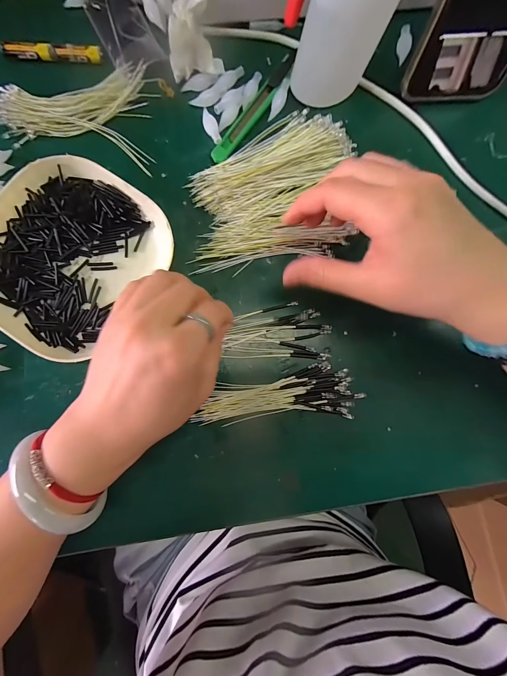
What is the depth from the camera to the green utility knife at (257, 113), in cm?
23.9
